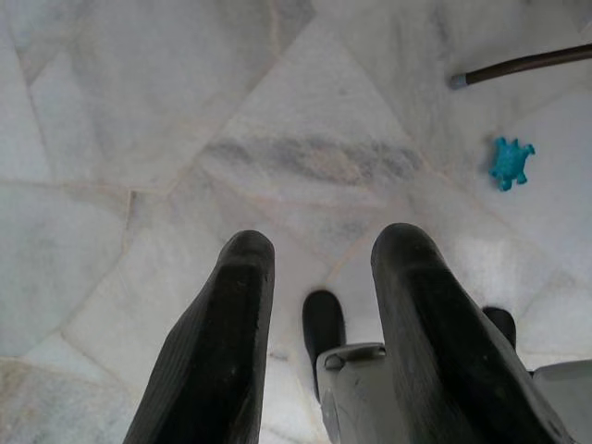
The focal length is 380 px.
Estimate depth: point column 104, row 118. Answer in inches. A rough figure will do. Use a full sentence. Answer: The camera sees point column 104, row 118 at a depth of 26 in.
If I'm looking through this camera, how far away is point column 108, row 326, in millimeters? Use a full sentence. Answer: In camera coordinates, point column 108, row 326 has a depth of 653 mm.
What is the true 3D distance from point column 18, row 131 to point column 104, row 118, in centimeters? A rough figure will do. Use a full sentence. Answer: As the crow flies, point column 18, row 131 to point column 104, row 118 is 16 cm.
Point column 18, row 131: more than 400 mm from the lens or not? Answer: yes
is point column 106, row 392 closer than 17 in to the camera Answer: no
